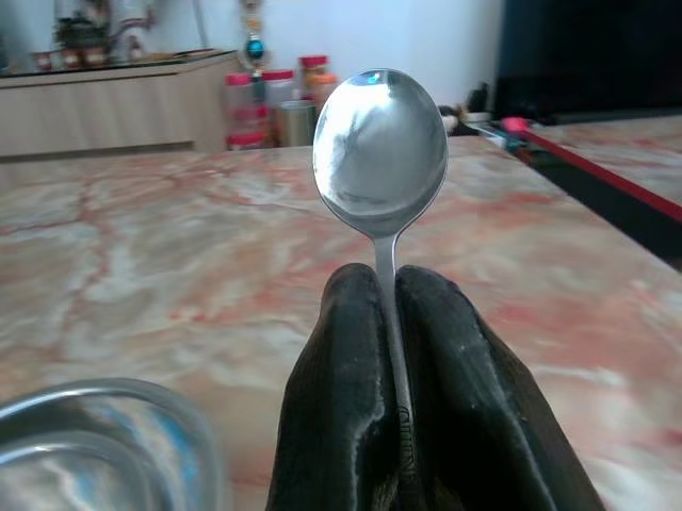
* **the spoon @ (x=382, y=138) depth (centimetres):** 12.4
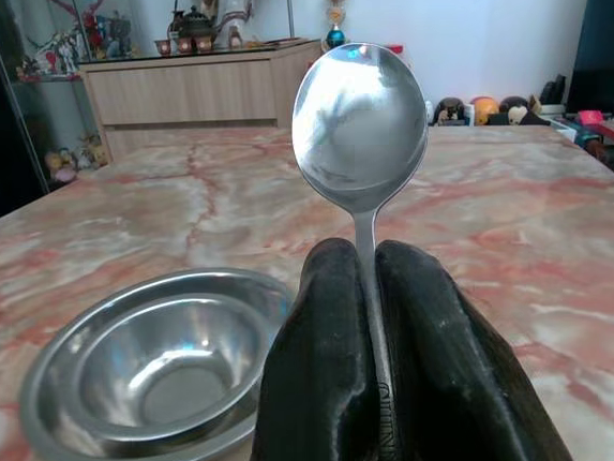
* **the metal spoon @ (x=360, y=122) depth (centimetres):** 12.5
